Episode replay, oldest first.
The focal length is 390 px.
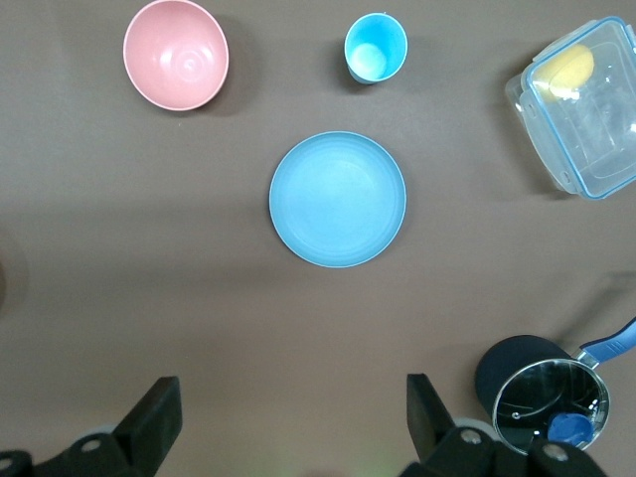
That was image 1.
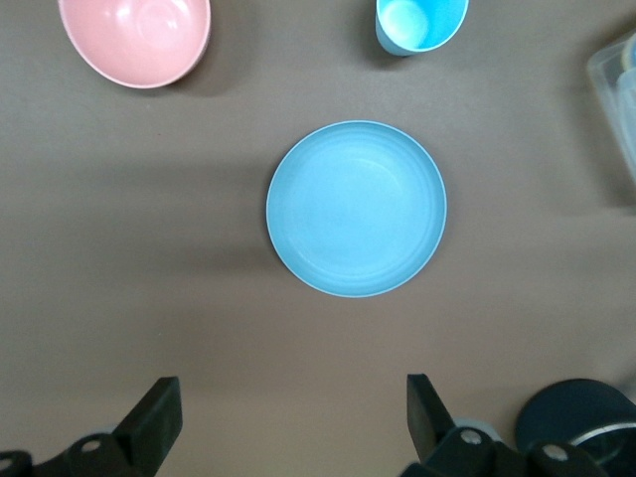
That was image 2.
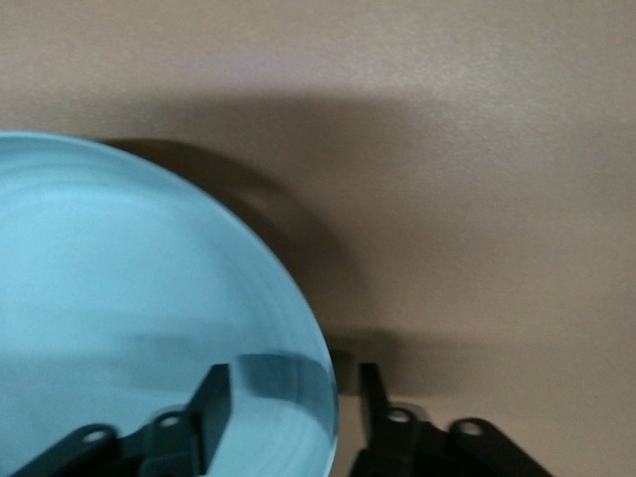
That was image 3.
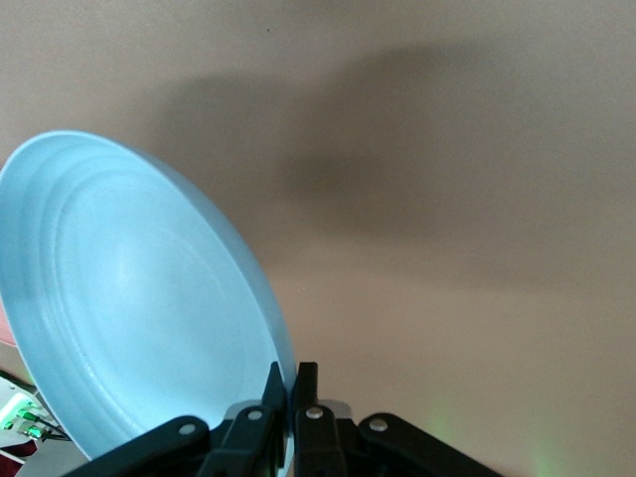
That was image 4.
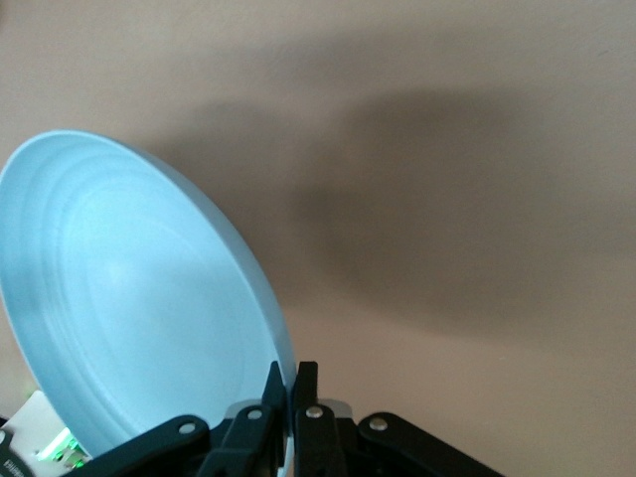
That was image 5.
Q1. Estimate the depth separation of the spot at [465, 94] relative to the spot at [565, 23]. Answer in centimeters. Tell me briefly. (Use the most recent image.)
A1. Looks like 3.7 centimeters.

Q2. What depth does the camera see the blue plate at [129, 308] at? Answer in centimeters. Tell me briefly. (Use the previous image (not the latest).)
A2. About 19.7 centimeters.

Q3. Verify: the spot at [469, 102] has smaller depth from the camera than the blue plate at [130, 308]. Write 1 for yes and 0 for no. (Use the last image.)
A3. 0

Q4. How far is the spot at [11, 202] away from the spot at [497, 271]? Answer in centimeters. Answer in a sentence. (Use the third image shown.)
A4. They're about 18.3 centimeters apart.

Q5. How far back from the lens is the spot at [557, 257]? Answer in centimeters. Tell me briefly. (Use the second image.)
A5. Approximately 45.8 centimeters.

